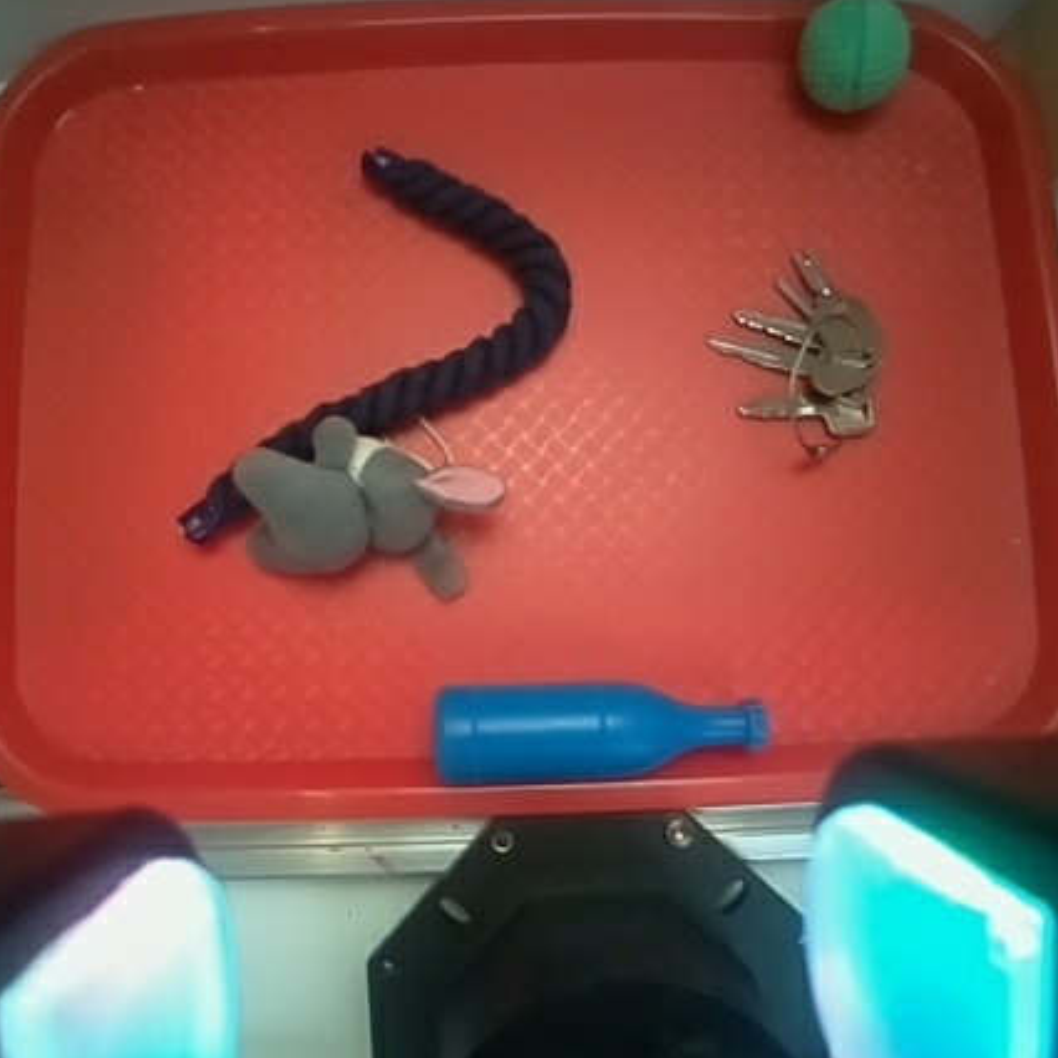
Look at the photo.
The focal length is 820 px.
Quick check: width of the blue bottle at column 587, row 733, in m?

The span of the blue bottle at column 587, row 733 from edge to edge is 0.032 m.

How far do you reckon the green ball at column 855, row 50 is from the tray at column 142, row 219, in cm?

Measured point to point, the green ball at column 855, row 50 and the tray at column 142, row 219 are 27.4 cm apart.

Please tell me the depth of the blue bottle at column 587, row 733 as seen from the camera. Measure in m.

From the viewpoint of this photo, the blue bottle at column 587, row 733 is 0.269 m away.

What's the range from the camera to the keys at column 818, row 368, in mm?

Looking through the camera, the keys at column 818, row 368 is about 303 mm away.

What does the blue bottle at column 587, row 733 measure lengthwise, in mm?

The span of the blue bottle at column 587, row 733 along its longest direction is 114 mm.

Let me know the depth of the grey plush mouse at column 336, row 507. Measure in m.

The grey plush mouse at column 336, row 507 lies at roughly 0.277 m from the camera.

